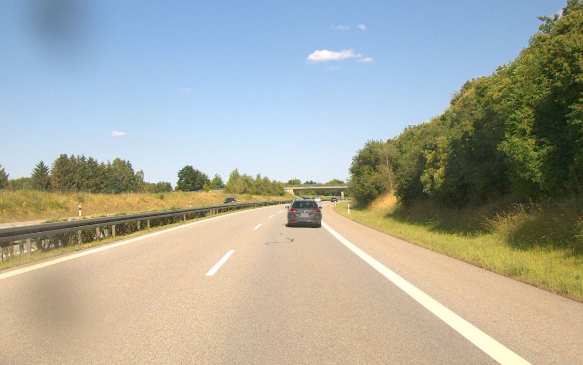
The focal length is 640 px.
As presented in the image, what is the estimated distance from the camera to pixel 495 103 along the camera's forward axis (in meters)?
24.1

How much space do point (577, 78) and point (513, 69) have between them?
3487 millimetres

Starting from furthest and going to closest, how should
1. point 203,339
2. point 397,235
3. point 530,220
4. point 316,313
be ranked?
1. point 397,235
2. point 530,220
3. point 316,313
4. point 203,339

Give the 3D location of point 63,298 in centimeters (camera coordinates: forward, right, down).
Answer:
(934, -331, 160)

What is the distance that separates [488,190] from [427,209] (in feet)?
34.7

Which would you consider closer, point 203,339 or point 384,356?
point 384,356

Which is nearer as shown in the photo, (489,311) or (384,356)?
(384,356)

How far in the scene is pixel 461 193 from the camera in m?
34.9

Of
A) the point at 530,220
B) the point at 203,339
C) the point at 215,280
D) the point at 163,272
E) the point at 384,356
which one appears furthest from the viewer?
the point at 530,220

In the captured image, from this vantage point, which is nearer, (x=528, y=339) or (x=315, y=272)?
(x=528, y=339)

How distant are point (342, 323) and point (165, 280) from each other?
4.68m

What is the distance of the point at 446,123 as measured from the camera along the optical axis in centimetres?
3985

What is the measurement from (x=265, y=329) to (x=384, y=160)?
69.5m

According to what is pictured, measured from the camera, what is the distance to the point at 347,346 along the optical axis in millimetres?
6672

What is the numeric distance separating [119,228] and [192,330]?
63.4 feet

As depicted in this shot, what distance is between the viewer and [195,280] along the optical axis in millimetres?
11543

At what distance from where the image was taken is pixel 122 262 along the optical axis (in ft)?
47.4

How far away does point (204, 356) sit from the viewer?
6.11 meters

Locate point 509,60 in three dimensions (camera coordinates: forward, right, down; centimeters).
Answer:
(2726, 918, -490)

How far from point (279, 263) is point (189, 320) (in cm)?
698

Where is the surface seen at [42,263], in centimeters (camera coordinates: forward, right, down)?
(1384, -535, 166)

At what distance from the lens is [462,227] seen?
28808 mm

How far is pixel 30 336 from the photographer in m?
6.87
